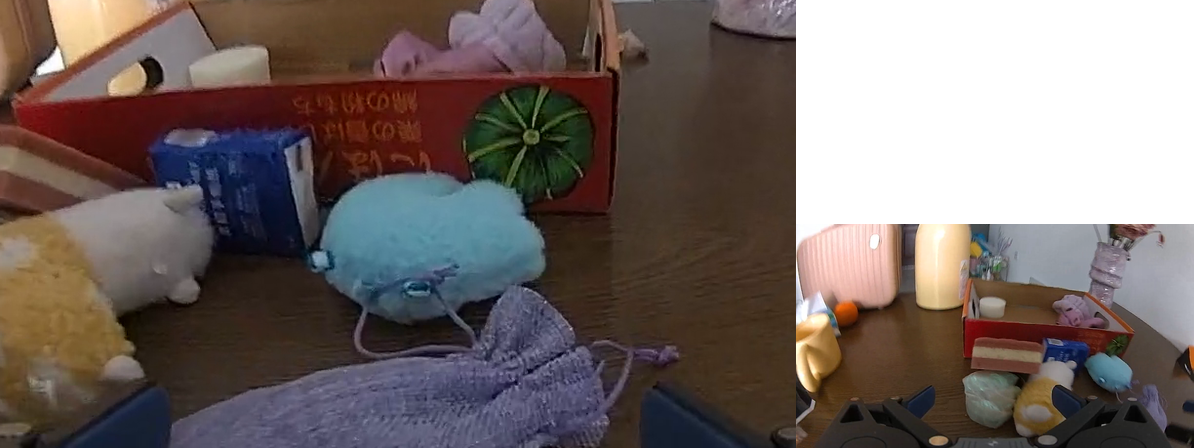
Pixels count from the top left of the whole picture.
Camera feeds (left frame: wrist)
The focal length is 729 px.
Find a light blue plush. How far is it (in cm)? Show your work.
Location: (430, 243)
Edges: (310, 265), (536, 225)
Size in the image = sqrt((536 - 310)^2 + (265 - 225)^2) = 230 px
Physical size: about 9.0 cm
Depth = focal length * physical size / size in the image = 729 * 9.0 / 230 = 28.5 cm
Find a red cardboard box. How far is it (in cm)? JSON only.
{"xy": [405, 123], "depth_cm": 32.7}
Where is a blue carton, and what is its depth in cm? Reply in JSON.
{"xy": [236, 186], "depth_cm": 31.9}
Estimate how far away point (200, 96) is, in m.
0.336
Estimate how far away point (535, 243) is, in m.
0.281
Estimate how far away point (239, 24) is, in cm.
56.1
